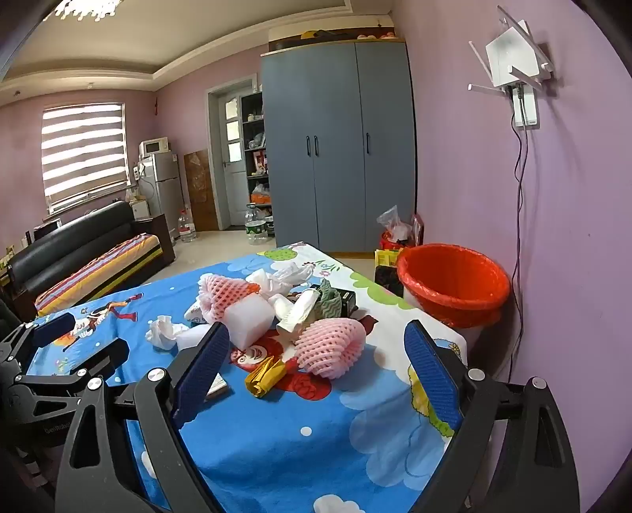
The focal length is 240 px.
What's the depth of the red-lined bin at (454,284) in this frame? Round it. 0.6 m
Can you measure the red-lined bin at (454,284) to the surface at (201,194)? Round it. 3.5 m
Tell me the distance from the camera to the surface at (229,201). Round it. 3.4 m
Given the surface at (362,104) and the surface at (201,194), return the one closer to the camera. The surface at (362,104)
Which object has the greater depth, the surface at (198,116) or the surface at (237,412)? The surface at (198,116)
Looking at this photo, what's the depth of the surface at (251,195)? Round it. 2.7 m
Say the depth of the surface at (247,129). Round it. 2.4 m
